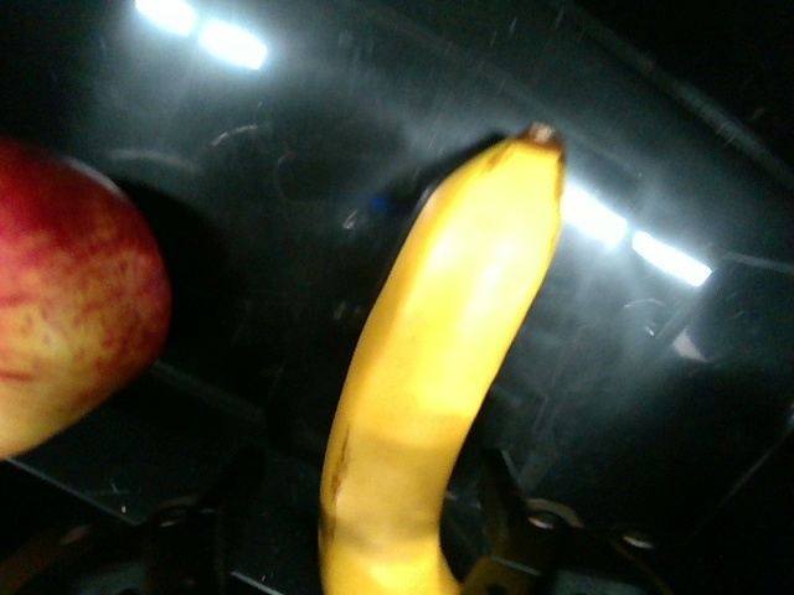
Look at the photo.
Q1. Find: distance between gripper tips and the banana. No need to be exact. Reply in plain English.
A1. The gap from the gripper tips to the banana is around 7 cm.

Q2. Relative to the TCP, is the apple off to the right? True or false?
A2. False

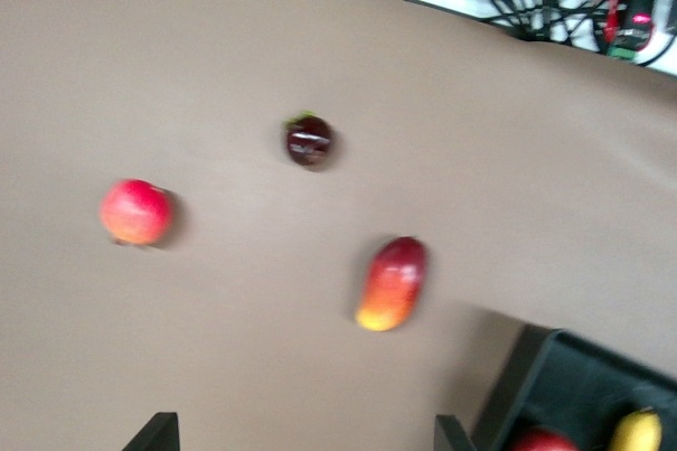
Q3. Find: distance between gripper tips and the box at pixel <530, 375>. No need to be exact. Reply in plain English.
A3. The gap from the gripper tips to the box at pixel <530, 375> is around 36 cm.

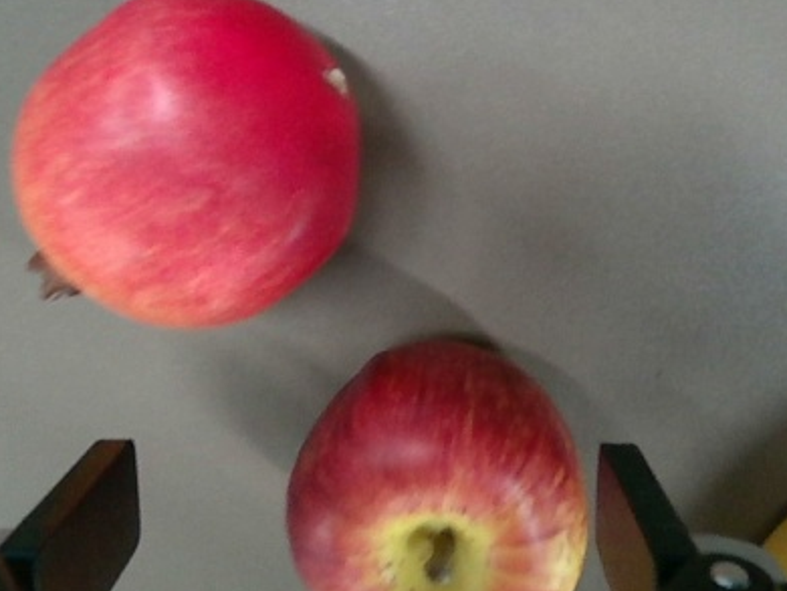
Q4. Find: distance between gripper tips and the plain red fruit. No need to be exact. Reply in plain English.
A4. The gap from the gripper tips to the plain red fruit is around 8 cm.

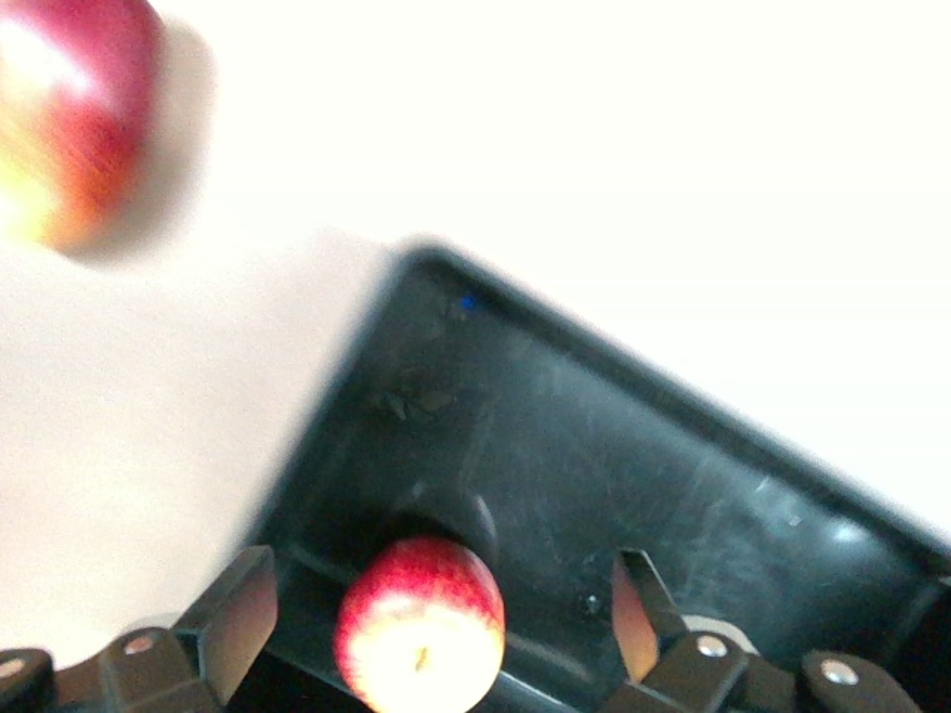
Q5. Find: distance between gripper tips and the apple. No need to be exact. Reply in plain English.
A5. The gap from the gripper tips to the apple is around 8 cm.

